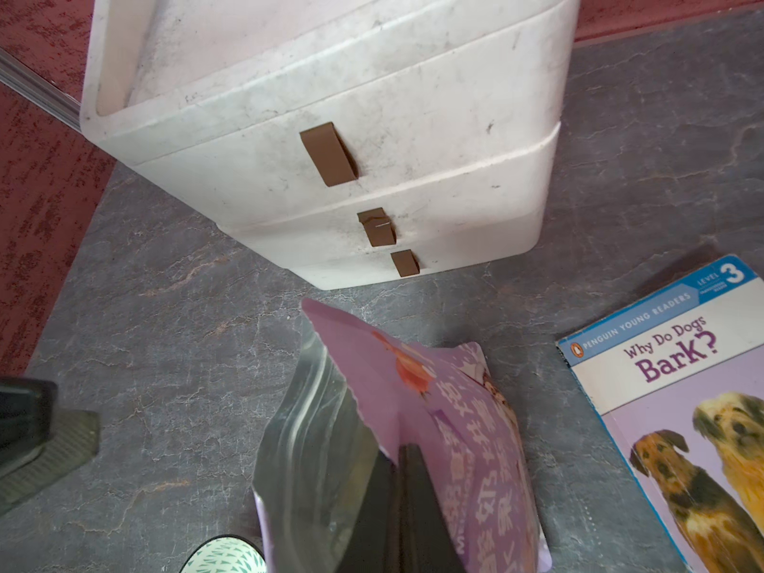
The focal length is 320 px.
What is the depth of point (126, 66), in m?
0.203
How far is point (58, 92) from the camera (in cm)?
60.1
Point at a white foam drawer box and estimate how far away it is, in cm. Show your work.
Position in the image: (340, 125)
Opposite edges: (95, 144), (556, 144)
Apparent size = 556 - 95 = 461 px
True size ≈ 27.2 cm
Depth = focal length · true size / apparent size = 320 · 27.2 / 461 = 18.9 cm
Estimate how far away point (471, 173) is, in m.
0.214
